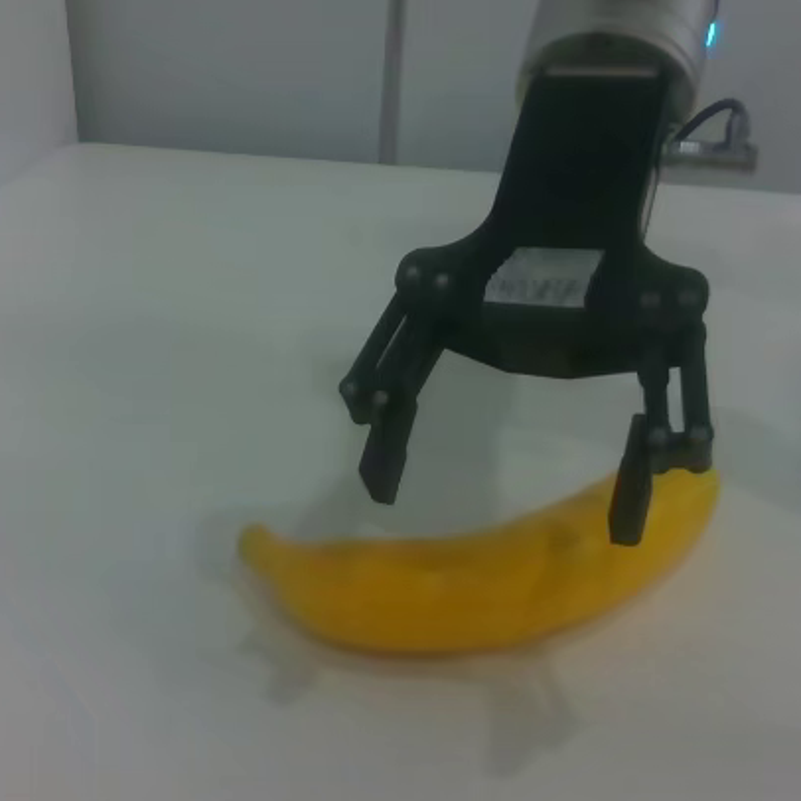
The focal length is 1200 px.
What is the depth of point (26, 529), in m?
0.455
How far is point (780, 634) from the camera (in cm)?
39.4
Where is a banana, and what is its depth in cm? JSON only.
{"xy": [466, 592], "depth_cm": 37.8}
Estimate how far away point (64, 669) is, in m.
0.385
